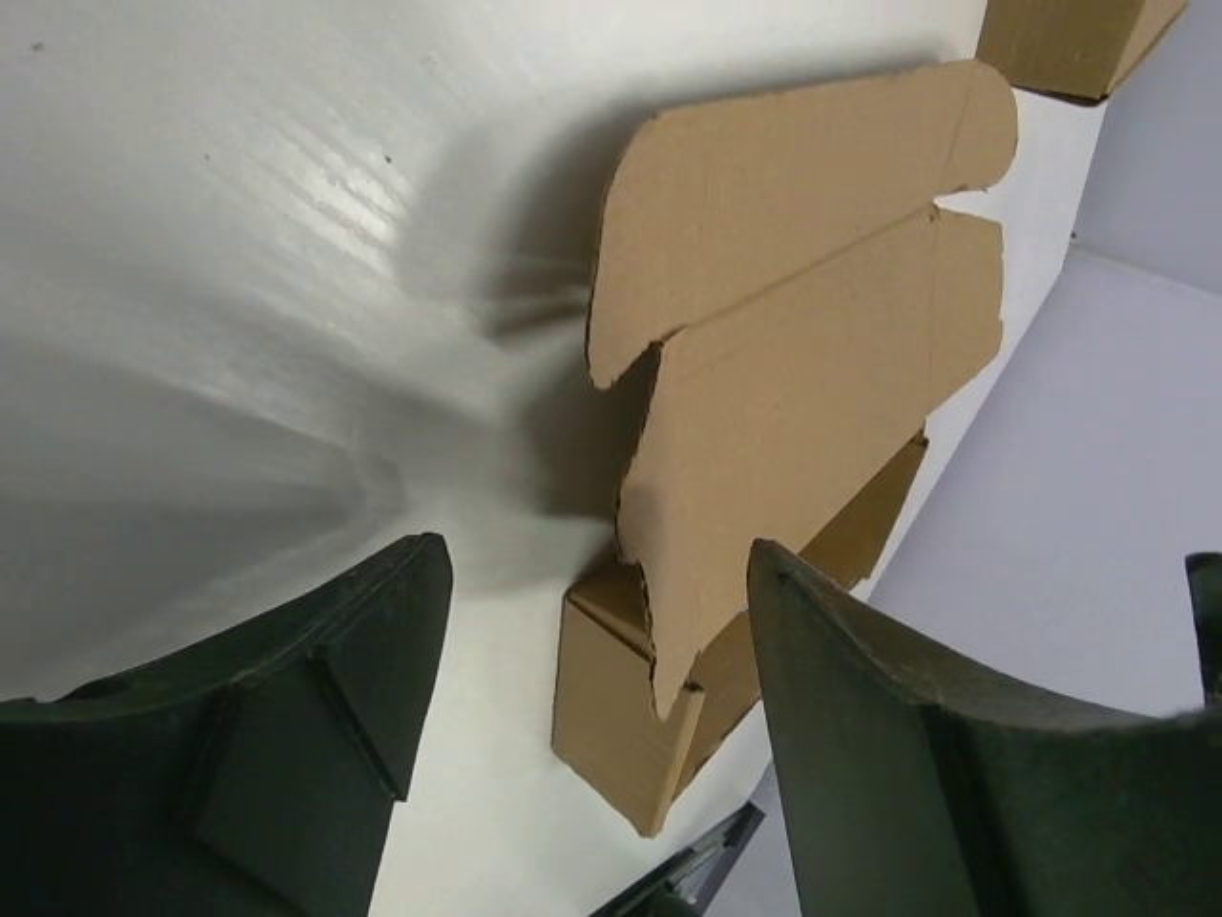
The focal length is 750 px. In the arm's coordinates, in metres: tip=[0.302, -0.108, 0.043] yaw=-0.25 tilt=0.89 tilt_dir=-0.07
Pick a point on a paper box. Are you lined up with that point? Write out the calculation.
Paper box: at (634, 755)
Going straight down, the gripper lands at: (458, 457)
Error right in the image ≈ 0.019 m
Error up in the image ≈ -0.123 m
Image right, in the arm's axes = (cos(yaw), sin(yaw)) = (cos(-0.25), sin(-0.25)) = (0.969, -0.247)
Image up, in the arm's axes = (-sin(yaw), cos(yaw)) = (0.247, 0.969)
Move = error right × image right + error up × image up = 0.019 × (0.969, -0.247) + (-0.123) × (0.247, 0.969) = (-0.012, -0.124) m
Target = tip + move = (0.302, -0.108) + (-0.012, -0.124) = (0.290, -0.232) m
Length of the move = √((-0.012)² + (-0.124)²) = 0.125 m
Lined up (within 0.02 m)? 0.125 ≥ 0.02, so no
